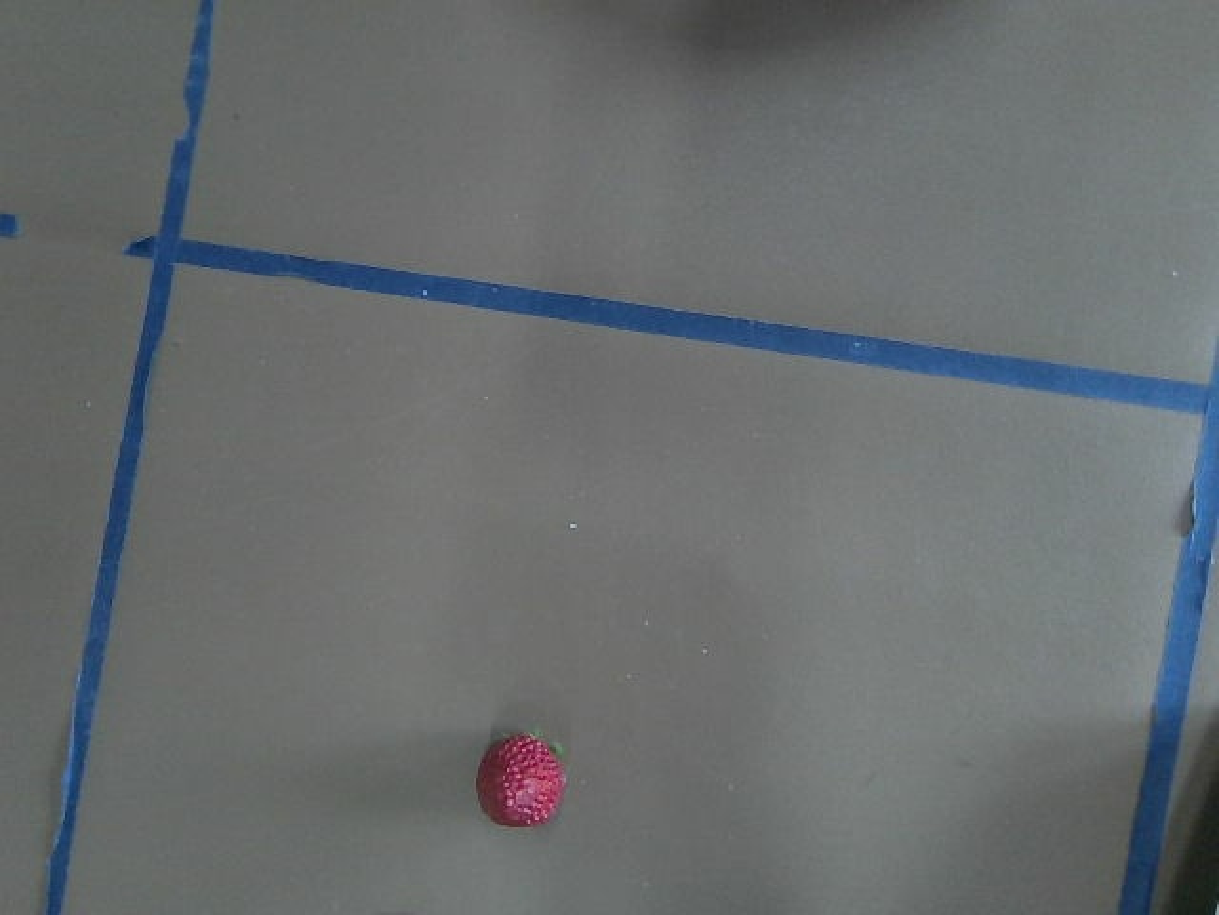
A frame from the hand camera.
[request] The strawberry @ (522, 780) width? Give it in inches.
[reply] About 1.2 inches
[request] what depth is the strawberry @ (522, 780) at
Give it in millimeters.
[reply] About 305 millimeters
